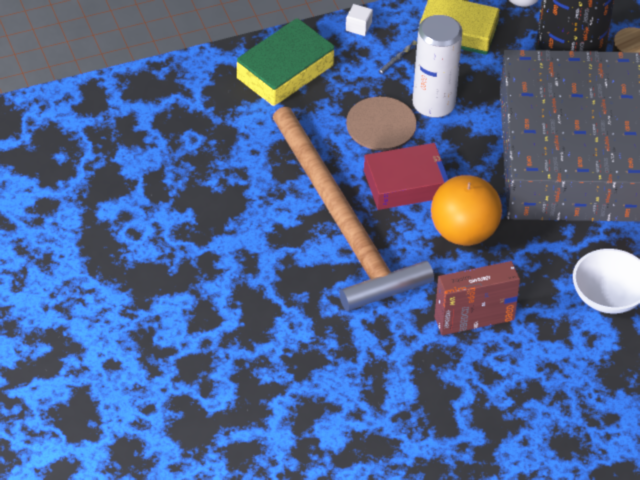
### I need the actual distance from the box at (404, 175) to the cube at (359, 20), not the on-screen one.
0.9 feet.

### From the camera, how far is the coaster at (381, 123)?
12.0 feet.

### What's the distance to the box at (404, 175) from the camera position?
11.7 feet.

### Tell me the distance from the camera to the cube at (359, 20).
12.3 feet.

